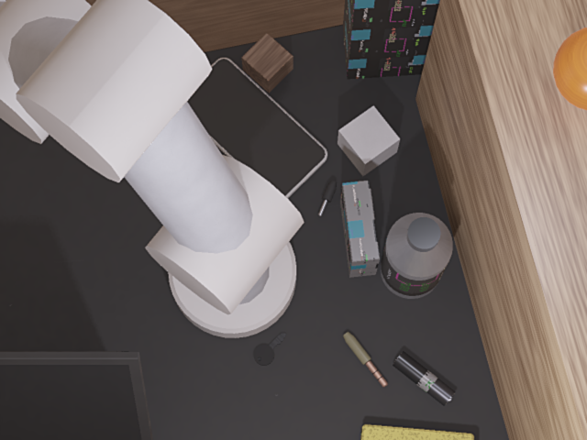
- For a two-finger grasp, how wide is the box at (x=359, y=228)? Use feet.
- 0.1 ft or so.
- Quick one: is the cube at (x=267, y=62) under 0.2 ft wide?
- yes
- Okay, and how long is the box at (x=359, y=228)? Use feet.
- Best guess, 0.3 ft.
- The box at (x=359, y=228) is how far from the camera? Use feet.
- Roughly 4.3 ft from the viewpoint.
